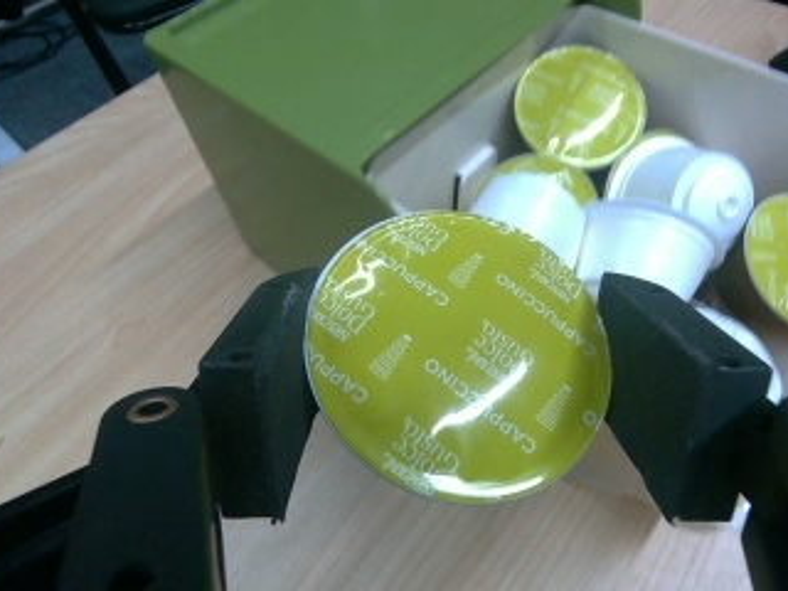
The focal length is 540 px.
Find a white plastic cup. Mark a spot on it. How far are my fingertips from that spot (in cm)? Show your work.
Where the fingertips would meet: at (457, 326), depth ≈ 11.2 cm
White plastic cup: at (523, 198), depth ≈ 18.2 cm
Ahead = object depth − fingertip depth = 18.2 − 11.2 = 7.0 cm
Right of the fingertips ≈ 2.9 cm
Down from the fingertips ≈ -4.0 cm
Straight-line distance = √(ahead² + right² + down²) = √(7.0² + 2.9² + (-4.0)²) = 8.6 cm
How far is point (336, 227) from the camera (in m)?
0.189
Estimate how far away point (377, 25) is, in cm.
20.0
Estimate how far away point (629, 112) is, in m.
0.211
